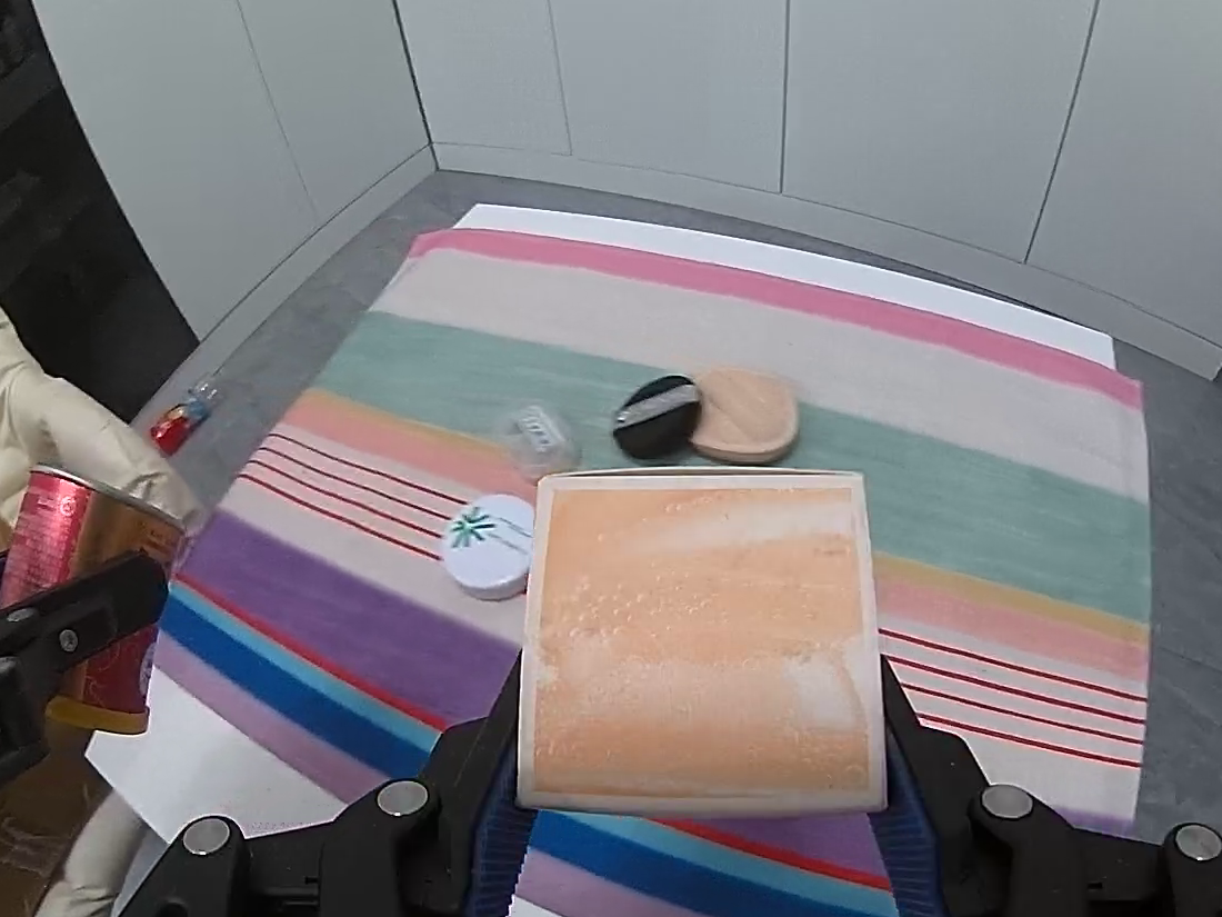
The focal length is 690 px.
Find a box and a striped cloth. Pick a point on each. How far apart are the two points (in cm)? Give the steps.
Box: pixel (702, 611), depth ≈ 9.3 cm
Striped cloth: pixel (319, 621), depth ≈ 33.0 cm
Gap across the image ≈ 21.4 cm
Depth gap = 33.0 - 9.3 = 23.7 cm
Distance = √(gap across the image² + depth gap²) = √(21.4² + 23.7²) = 31.9 cm
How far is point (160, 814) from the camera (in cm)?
26.2
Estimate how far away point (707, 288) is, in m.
0.47
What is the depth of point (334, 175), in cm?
122.6
